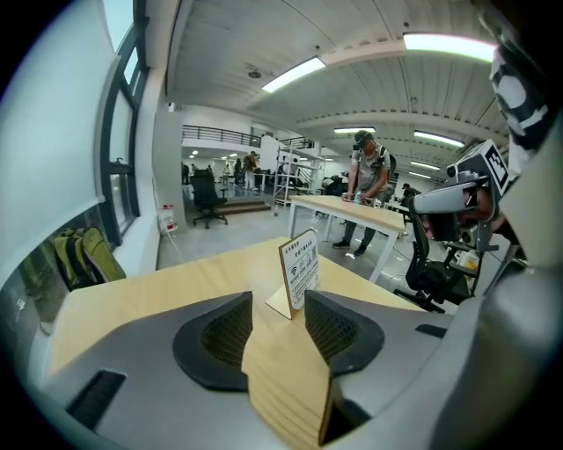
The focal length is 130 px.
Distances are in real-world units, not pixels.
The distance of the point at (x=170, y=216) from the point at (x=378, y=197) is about 8.9 feet.
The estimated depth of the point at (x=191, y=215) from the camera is 8.2 feet.
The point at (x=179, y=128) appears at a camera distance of 4.4 feet.
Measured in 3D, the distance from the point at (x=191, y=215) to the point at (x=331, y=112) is 13.8 feet.
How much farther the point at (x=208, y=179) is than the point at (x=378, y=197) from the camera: 3.1 feet.
